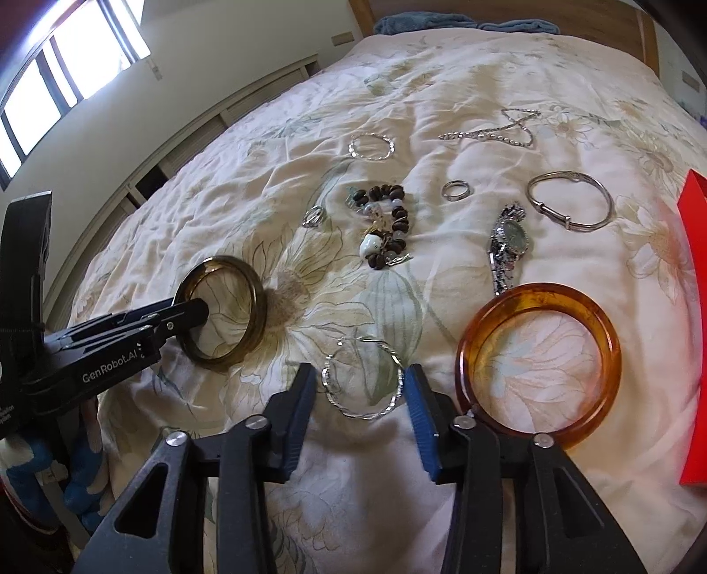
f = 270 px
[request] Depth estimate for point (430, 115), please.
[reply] 0.220 m.
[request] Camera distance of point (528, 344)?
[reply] 0.102 m.
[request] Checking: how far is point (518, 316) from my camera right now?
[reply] 0.113 m.
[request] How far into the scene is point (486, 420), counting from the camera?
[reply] 0.088 m.
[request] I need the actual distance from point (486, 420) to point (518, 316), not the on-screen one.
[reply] 0.053 m.
